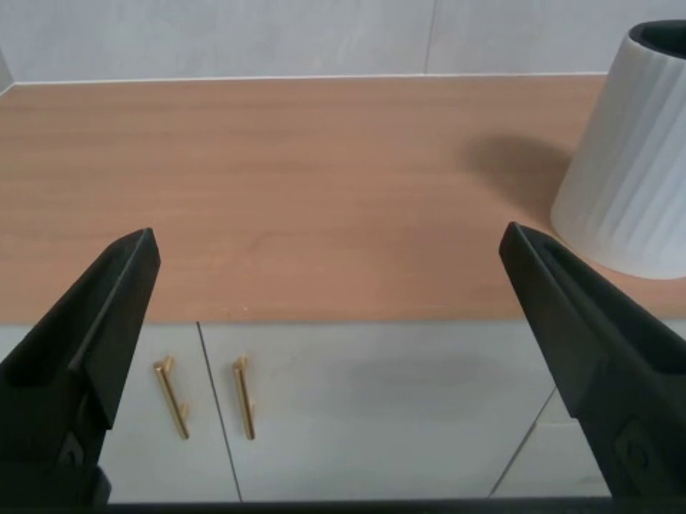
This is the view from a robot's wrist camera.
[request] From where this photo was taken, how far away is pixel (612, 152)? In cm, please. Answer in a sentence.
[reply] Looking through the camera, pixel (612, 152) is about 44.3 cm away.
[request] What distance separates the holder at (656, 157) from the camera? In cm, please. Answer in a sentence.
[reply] The camera sees the holder at (656, 157) at a depth of 41.9 cm.
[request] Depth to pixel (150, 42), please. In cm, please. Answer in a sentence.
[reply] Pixel (150, 42) lies at roughly 79.9 cm from the camera.
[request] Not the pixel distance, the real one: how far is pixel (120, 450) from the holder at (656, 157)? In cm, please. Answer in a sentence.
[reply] Measured in 3D, the distance from pixel (120, 450) to the holder at (656, 157) is 69.0 cm.
